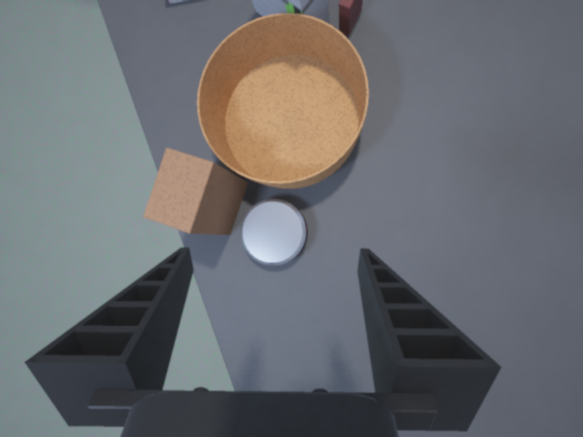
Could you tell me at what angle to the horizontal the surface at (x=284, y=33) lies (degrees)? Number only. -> 86
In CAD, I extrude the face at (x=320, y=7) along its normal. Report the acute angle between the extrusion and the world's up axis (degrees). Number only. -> 90
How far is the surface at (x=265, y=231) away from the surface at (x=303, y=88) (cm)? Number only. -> 20
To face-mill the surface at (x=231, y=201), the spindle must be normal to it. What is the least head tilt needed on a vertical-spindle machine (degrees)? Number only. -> 90
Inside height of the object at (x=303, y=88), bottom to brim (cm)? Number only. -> 8
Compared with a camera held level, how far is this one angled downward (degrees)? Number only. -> 81
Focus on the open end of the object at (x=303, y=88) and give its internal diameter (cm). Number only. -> 19
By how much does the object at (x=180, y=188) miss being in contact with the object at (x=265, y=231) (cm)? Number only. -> 2
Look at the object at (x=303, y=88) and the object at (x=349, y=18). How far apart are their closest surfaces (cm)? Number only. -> 4
